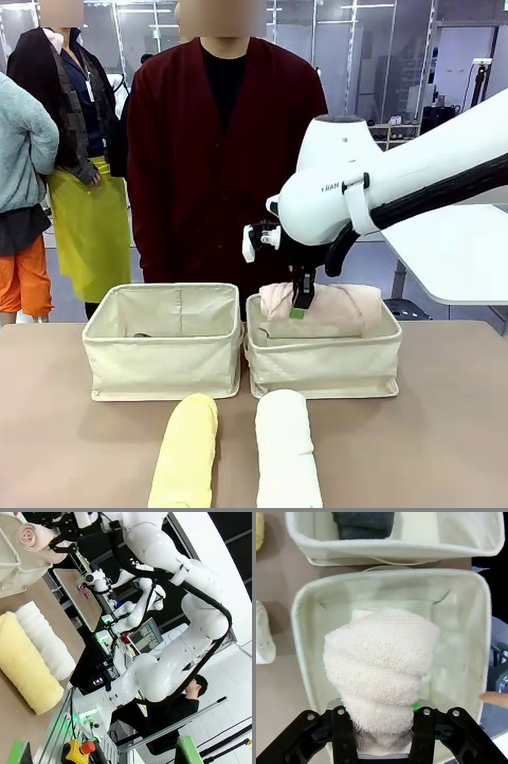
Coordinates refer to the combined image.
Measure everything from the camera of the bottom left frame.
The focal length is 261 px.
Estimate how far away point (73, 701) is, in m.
1.100
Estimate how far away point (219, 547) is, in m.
3.965
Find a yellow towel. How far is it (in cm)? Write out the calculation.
Location: (22, 661)
Endpoints: (4, 675), (39, 652)
Size in pixels = sqrt((39 - 4)**2 + (675 - 652)**2) = 42 px
Actual size ~ 8.4 cm
Distance = focal length * actual size / size in pixels = 261 * 8.4 / 42 = 52.2 cm
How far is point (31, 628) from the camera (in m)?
0.608
